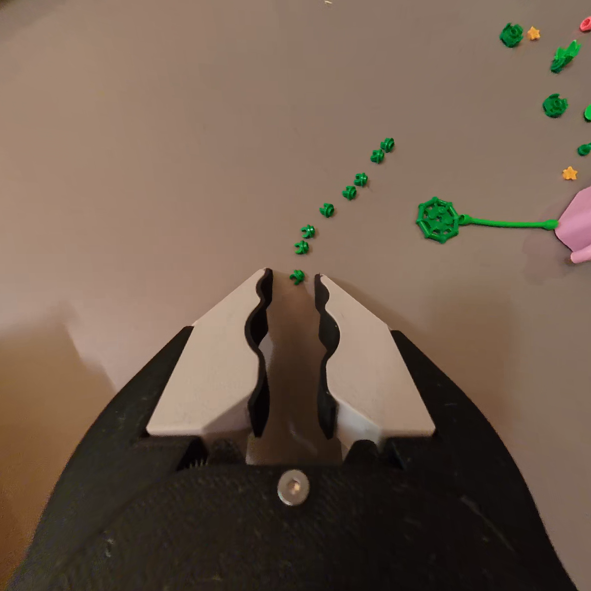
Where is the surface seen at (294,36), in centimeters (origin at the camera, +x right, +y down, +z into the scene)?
(0.0, -17.2, 18.5)

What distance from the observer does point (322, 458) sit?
0.140 meters

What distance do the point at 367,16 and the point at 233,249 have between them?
195 millimetres

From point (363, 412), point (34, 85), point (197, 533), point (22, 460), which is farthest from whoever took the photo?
point (34, 85)

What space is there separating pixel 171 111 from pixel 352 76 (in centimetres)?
12.0

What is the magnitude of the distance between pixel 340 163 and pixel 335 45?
0.087m

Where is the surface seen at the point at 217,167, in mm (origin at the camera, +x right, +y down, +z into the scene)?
(-46, -75, 162)

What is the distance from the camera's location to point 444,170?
18.2cm

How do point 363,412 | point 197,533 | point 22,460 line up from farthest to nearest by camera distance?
point 22,460
point 363,412
point 197,533

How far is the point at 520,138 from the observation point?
0.640 ft

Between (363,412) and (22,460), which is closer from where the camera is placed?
(363,412)

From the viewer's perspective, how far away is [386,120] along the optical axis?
7.21 inches

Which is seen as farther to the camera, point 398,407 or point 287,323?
point 287,323

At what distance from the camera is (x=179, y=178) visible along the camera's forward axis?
157 millimetres

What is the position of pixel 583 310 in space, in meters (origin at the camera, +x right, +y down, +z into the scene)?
(0.191, 0.010, 0.176)

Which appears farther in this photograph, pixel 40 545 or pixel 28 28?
pixel 28 28

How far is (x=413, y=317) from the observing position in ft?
0.528

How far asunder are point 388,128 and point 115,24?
0.584 feet

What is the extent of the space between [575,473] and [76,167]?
1.097ft

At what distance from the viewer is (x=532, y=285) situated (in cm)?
17.5

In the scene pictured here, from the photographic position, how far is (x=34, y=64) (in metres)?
0.158

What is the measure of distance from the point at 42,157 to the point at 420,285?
0.224 metres

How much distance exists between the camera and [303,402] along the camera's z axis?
0.144m
